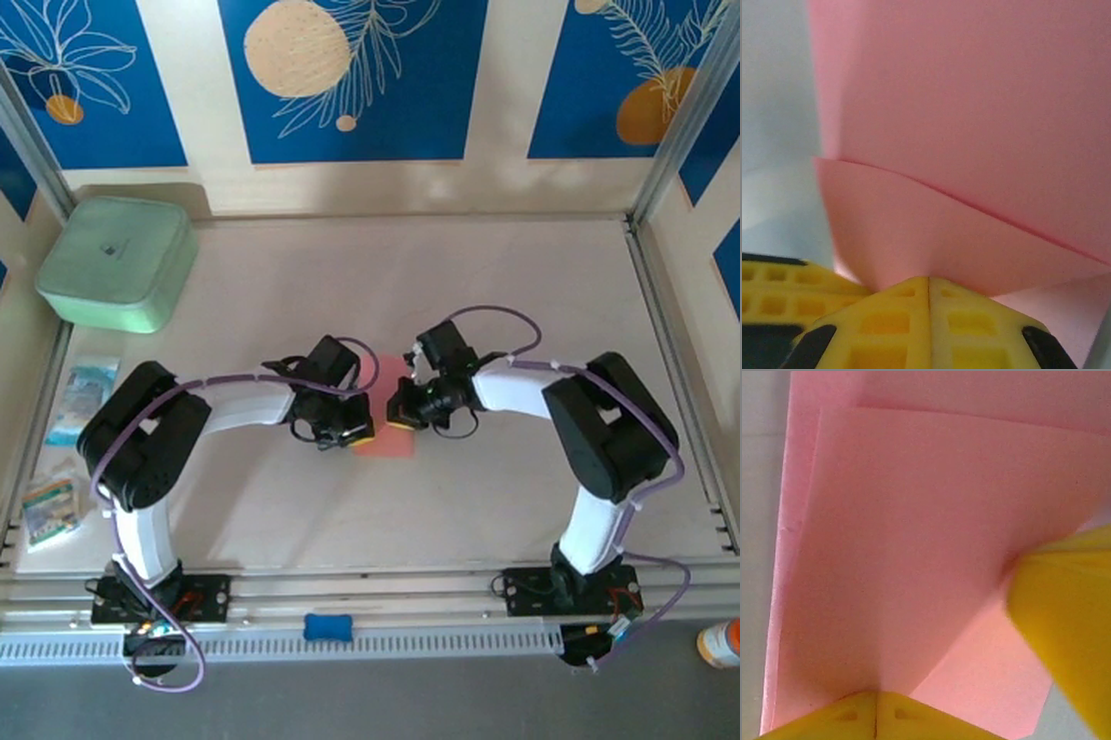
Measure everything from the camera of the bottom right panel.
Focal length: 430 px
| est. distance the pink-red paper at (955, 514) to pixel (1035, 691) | 8 cm |
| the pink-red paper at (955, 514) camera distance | 8 cm |
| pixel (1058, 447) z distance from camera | 10 cm |
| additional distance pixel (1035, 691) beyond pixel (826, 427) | 8 cm |
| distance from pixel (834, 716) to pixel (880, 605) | 2 cm |
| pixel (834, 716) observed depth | 8 cm |
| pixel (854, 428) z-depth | 6 cm |
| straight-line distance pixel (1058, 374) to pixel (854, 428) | 5 cm |
